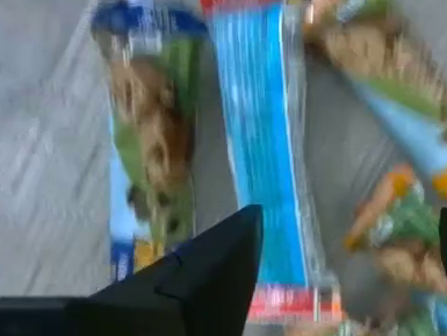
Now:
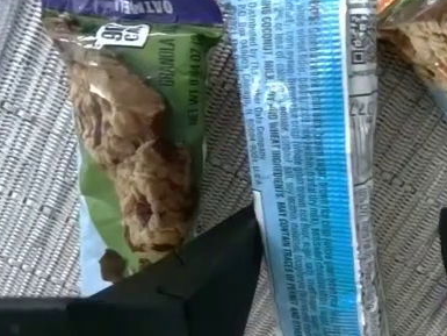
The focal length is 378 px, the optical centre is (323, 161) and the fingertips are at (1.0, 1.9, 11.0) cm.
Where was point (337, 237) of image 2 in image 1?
[281, 164]
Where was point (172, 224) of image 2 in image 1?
[178, 163]
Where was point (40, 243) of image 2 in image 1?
[75, 191]
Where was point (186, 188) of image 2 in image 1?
[186, 143]
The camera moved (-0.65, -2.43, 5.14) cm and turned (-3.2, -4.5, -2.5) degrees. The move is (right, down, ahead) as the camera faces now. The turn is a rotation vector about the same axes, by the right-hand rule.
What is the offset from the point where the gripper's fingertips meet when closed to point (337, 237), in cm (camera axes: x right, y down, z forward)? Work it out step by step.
Same point in image 1: (281, 164)
Lens distortion: small
Corrected for the turn = (281, 164) rotated by (3.2, 4.5, 2.5) degrees = (311, 142)
Disparity in y = 142 - 237 = -95 px
Pixels from centre = 142 - 161 = -19 px
Depth = (focal length * move down - pixels from centre * move ahead) / disparity = (378 * (-2.43) - (-19) * 5.14) / (-95) = (-918.54 - (-97.66)) / (-95) = -820.88 / (-95) = 8.6 cm
Right of the camera = (x - centre x) * depth / focal length = (337 - 323) * 8.6 / 378 = 0.3 cm
Down from the camera = (y - centre y) * depth / focal length = (237 - 161) * 8.6 / 378 = 1.7 cm
Offset = (right, down, depth) - fingertips = (0.3, 1.7, 8.6) - (1.0, 1.9, 11.0) = (-0.7, -0.2, -2.4) cm
If I closed now, would that point be between the fingertips? yes
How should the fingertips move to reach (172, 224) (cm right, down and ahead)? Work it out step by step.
Same point in image 1: (178, 163)
Lens distortion: small
Corrected for the turn = (178, 163) rotated by (3.2, 4.5, 2.5) degrees = (211, 137)
Disparity in y = 137 - 224 = -87 px
Pixels from centre = 137 - 161 = -24 px
Depth = (focal length * move down - pixels from centre * move ahead) / disparity = (378 * (-2.43) - (-24) * 5.14) / (-87) = (-918.54 - (-123.36)) / (-87) = -795.18 / (-87) = 9.1 cm
Right of the camera = (x - centre x) * depth / focal length = (172 - 323) * 9.1 / 378 = -3.6 cm
Down from the camera = (y - centre y) * depth / focal length = (224 - 161) * 9.1 / 378 = 1.5 cm
Offset = (right, down, depth) - fingertips = (-3.6, 1.5, 9.1) - (1.0, 1.9, 11.0) = (-4.6, -0.4, -1.9) cm
If I closed now, would that point be between the fingertips? maybe
